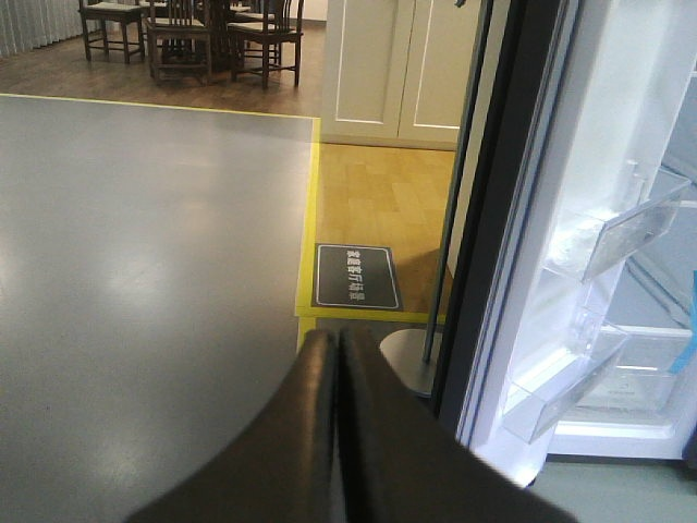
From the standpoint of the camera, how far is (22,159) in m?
2.806

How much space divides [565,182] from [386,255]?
149.1 centimetres

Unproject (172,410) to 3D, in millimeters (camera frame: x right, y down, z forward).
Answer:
(-399, 421, 1330)

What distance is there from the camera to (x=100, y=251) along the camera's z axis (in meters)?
2.010

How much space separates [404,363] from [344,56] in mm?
2309

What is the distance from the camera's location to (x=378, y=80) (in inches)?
130.99

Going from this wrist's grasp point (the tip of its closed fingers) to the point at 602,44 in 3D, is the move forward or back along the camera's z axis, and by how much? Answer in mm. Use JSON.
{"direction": "forward", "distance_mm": 432}

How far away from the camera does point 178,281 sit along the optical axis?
185.1 cm

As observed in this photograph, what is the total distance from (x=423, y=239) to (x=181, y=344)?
1.115m

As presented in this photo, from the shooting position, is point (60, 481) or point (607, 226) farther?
point (60, 481)

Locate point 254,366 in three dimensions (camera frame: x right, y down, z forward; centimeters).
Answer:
(-22.4, 35.3, 148.8)

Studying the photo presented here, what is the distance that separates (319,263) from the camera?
2020 millimetres

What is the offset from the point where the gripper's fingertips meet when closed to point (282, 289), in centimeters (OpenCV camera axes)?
(-18.1, 14.4, 172.3)

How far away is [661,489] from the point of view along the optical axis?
1208mm

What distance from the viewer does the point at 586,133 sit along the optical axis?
0.682 metres

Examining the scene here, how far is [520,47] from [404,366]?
1.033 meters

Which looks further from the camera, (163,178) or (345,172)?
(345,172)

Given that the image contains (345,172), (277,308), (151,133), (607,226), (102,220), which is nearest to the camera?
(607,226)

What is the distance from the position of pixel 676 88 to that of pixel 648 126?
6.1 centimetres

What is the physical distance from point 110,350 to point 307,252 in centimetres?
81.6

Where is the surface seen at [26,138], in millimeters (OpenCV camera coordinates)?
(-1762, -570, 3104)

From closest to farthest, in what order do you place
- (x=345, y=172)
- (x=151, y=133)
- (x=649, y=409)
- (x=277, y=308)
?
(x=649, y=409) < (x=277, y=308) < (x=345, y=172) < (x=151, y=133)

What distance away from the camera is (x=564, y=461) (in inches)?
49.85

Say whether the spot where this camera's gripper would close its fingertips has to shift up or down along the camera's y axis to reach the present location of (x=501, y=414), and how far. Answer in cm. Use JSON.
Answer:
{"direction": "down", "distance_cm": 23.7}

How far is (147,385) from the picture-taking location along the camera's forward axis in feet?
4.608

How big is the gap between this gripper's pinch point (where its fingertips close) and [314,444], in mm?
47

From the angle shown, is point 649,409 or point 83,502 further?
point 649,409
